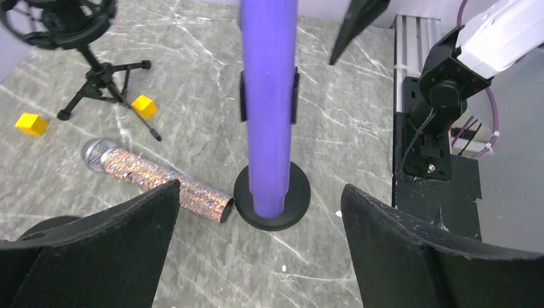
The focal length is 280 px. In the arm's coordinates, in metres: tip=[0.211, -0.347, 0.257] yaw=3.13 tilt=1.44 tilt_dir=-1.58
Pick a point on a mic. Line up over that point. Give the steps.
Mic: pixel (106, 158)
Spot straight below the gripper: (269, 268)
Error right in the picture ≈ -0.228 m
Error up in the picture ≈ 0.129 m
Picture right, in the arm's axes = (cos(yaw), sin(yaw)) = (cos(3.13), sin(3.13)) = (-1.000, 0.012)
Picture up, in the arm's axes = (-sin(yaw), cos(yaw)) = (-0.012, -1.000)
Move = error right × picture right + error up × picture up = -0.228 × (-1.000, 0.012) + 0.129 × (-0.012, -1.000) = (0.226, -0.132) m
New position = tip + move = (0.211, -0.347) + (0.226, -0.132) = (0.437, -0.479) m
Distance to move = √(0.226² + (-0.132)²) = 0.262 m
Lined up already (within 0.02 m)? 0.262 ≥ 0.02, so no
